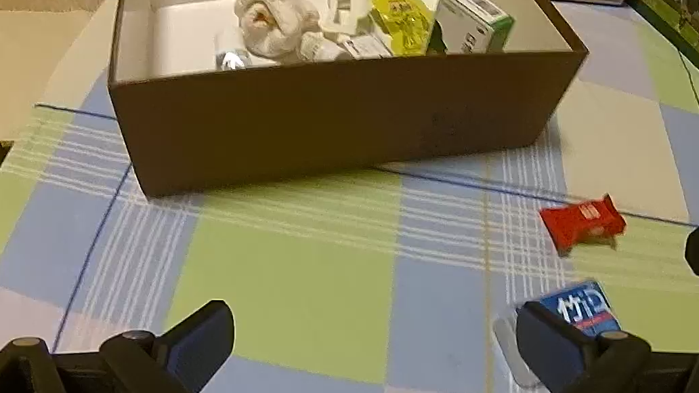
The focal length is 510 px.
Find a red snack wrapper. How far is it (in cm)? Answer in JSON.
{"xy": [583, 221], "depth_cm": 38.4}
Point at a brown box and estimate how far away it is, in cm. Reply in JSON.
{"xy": [334, 122], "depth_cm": 34.6}
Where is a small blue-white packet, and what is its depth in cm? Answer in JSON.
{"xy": [582, 308], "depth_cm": 32.6}
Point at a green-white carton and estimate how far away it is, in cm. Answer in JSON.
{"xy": [473, 20], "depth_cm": 36.3}
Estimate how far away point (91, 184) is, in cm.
35.6
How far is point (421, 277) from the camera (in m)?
0.36
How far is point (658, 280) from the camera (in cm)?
38.9
